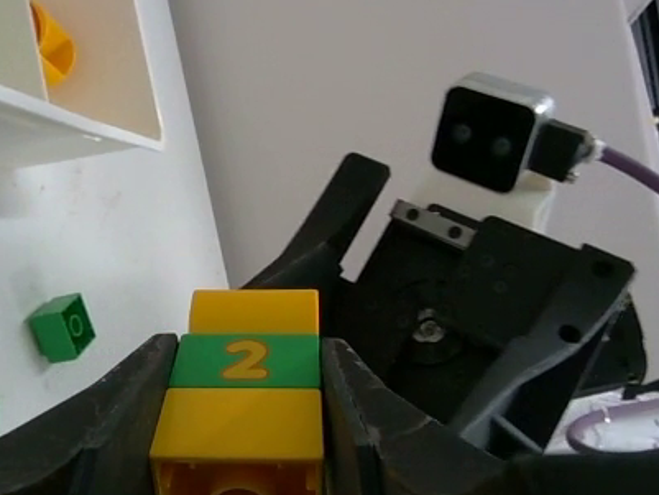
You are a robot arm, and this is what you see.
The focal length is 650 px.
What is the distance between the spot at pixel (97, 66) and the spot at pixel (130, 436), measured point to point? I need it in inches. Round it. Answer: about 13 in
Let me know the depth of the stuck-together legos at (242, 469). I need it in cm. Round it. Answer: about 12 cm
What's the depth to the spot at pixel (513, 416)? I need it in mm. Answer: about 238 mm
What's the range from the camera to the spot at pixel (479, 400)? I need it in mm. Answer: about 194 mm
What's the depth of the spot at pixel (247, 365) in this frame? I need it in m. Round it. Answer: about 0.14 m
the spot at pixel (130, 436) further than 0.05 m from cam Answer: yep
